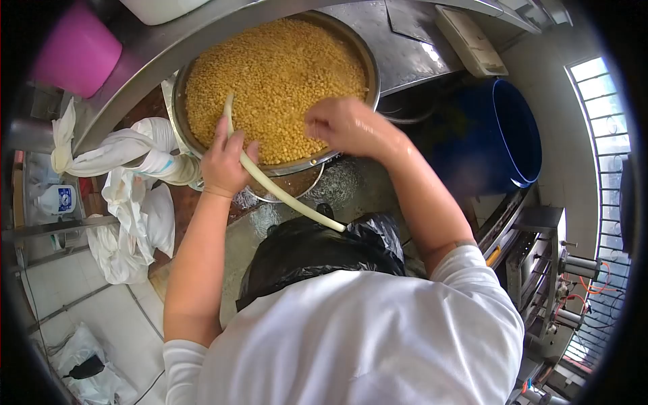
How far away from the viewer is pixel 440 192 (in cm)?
28.7

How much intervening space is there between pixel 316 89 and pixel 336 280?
0.387m

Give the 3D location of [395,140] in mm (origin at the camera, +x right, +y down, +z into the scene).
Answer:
(108, -94, 273)

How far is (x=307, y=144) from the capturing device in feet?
1.336

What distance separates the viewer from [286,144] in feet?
1.323

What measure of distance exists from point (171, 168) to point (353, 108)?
37.7 cm

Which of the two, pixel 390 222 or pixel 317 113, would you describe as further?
pixel 390 222

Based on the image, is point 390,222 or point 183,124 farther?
point 390,222

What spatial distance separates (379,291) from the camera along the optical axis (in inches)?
8.74

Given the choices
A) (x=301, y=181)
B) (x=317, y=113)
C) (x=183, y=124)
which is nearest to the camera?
(x=317, y=113)

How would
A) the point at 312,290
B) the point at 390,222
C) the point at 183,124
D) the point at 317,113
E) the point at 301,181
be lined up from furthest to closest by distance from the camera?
the point at 301,181, the point at 390,222, the point at 183,124, the point at 317,113, the point at 312,290

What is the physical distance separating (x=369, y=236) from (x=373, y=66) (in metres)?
0.419

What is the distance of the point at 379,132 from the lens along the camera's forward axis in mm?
270

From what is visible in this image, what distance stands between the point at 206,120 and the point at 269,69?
186 millimetres

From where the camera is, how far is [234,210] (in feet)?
4.000

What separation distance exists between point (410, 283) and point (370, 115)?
22.9cm

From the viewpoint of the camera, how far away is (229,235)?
1357 millimetres

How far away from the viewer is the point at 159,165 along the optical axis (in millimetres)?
315

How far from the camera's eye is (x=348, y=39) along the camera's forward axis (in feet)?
1.342

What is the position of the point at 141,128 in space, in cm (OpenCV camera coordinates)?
(-106.6, -47.0, 83.5)

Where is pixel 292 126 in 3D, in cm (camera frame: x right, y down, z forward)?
(-5.7, -16.5, 40.6)

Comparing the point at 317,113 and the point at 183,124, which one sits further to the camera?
the point at 183,124

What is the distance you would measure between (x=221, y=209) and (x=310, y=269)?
0.654ft
